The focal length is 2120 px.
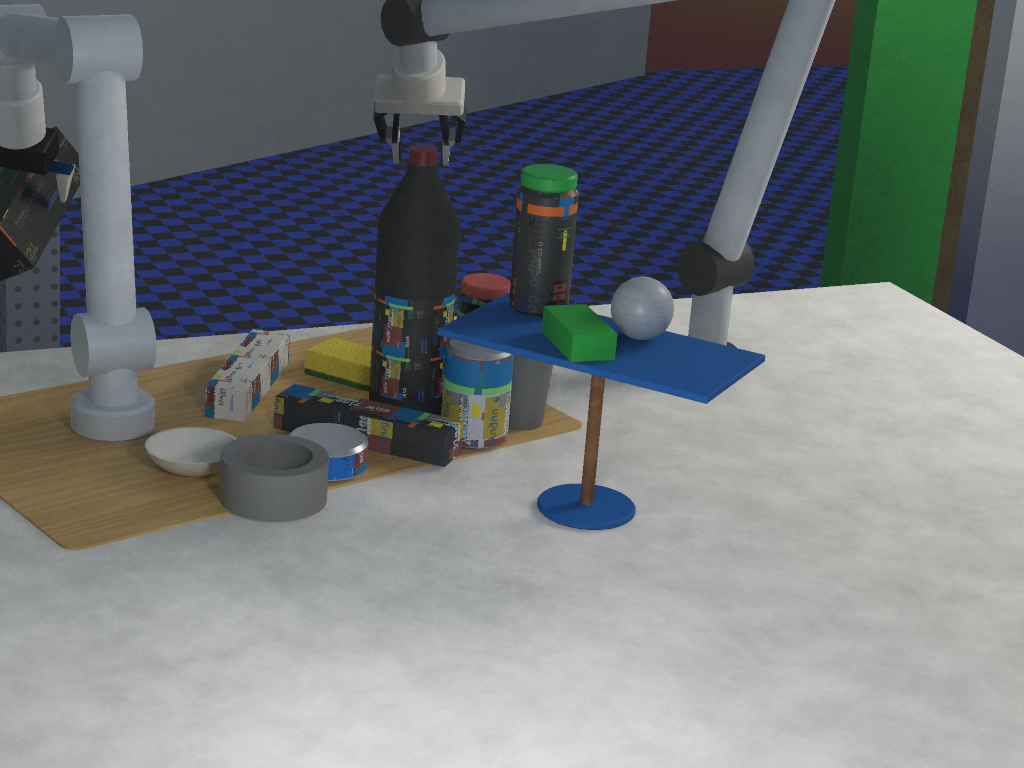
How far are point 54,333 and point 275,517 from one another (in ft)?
7.811

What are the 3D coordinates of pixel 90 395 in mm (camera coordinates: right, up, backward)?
(-446, -12, -2240)

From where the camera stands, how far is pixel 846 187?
419.6cm

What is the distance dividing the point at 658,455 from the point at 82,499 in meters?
0.627

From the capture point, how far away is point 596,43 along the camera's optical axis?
719.5 cm

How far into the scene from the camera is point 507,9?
8.372ft

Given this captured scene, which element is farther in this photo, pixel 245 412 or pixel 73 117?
pixel 73 117

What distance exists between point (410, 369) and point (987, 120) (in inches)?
62.13

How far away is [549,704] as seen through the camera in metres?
1.788

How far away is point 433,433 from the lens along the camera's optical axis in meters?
2.227

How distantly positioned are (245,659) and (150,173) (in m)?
4.093

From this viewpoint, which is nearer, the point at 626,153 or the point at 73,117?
the point at 73,117

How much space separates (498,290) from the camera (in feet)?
7.768

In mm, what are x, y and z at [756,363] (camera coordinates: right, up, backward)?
(240, 20, -2081)

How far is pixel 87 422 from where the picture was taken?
2.223 metres

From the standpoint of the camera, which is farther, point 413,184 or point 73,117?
point 73,117

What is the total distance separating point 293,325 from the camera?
478.2 centimetres
